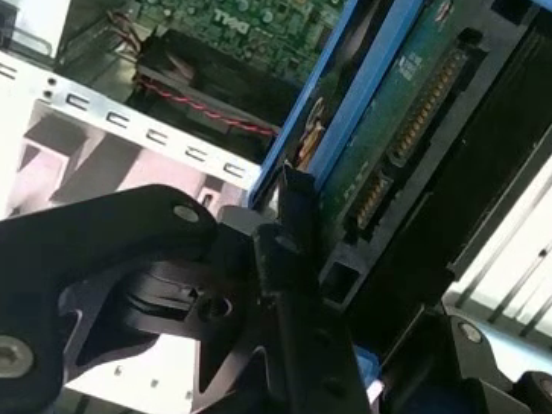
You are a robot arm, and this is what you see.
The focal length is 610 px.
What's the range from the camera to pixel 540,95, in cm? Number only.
10.6

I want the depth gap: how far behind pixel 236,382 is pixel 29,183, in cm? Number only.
43.5

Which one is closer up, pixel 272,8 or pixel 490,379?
pixel 490,379

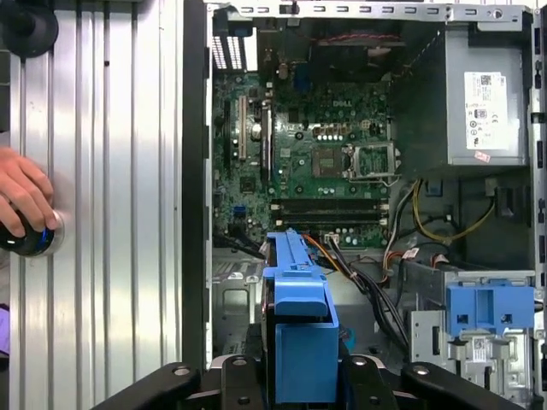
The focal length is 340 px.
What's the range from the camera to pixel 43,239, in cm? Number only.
45.3

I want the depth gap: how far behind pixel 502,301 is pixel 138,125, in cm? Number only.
17.1

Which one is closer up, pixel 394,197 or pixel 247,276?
pixel 247,276

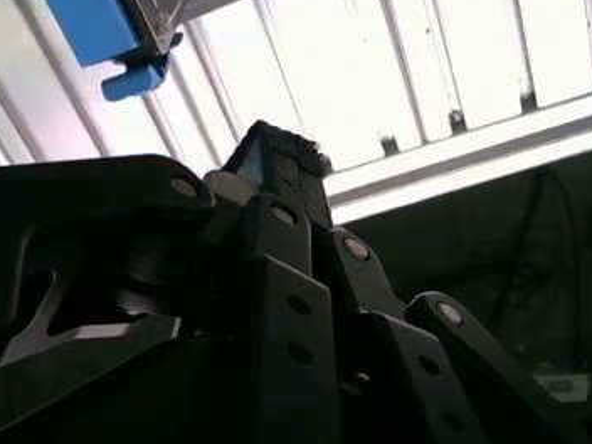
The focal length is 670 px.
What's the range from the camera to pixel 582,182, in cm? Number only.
138.0

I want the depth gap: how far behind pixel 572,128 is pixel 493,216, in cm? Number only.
102.0

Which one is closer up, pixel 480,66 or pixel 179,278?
pixel 179,278

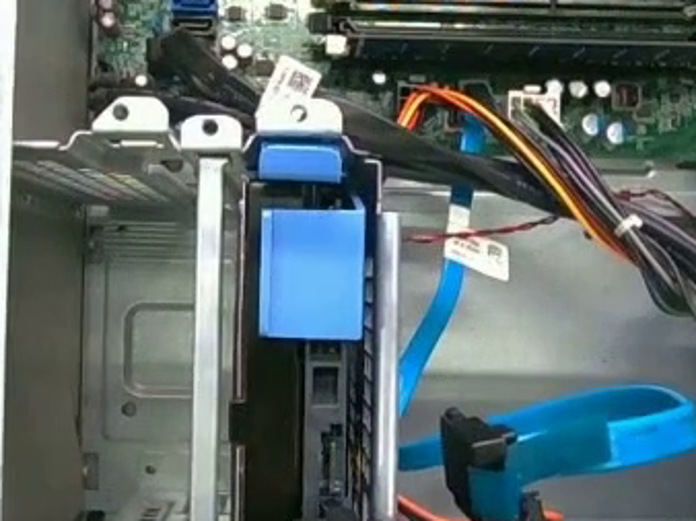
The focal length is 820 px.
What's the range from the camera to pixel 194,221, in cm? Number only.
31.7

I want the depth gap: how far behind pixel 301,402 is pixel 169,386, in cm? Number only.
14.6

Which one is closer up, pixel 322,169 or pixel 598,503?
pixel 322,169

